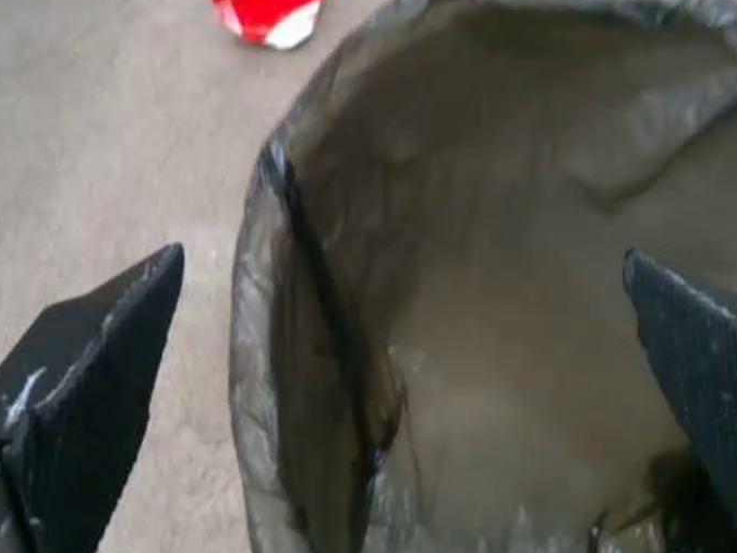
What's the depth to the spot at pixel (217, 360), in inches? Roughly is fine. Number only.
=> 16
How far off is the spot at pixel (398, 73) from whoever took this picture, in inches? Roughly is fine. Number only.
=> 8
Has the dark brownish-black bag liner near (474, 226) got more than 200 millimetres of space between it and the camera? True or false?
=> True.
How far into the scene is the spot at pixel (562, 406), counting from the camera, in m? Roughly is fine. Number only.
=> 0.31
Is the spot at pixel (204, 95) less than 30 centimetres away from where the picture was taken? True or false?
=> False.
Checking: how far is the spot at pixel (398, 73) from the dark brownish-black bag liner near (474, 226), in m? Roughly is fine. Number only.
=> 0.10
